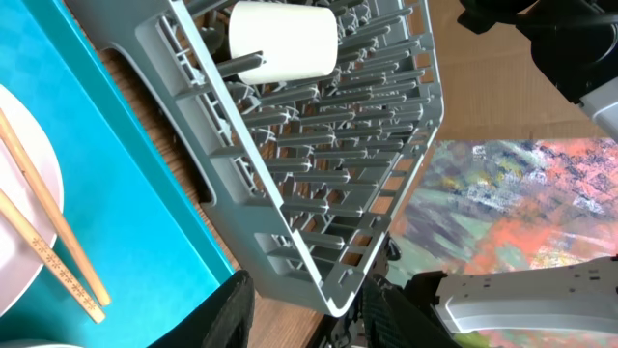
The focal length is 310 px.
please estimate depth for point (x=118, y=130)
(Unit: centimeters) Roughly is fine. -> 25 centimeters
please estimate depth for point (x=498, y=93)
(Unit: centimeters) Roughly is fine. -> 76 centimeters
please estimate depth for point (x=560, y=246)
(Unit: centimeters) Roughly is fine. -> 90 centimeters
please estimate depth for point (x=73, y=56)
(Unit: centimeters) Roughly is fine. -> 22 centimeters
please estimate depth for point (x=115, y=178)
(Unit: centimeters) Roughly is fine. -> 25 centimeters
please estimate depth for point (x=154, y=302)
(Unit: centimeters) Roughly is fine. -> 27 centimeters
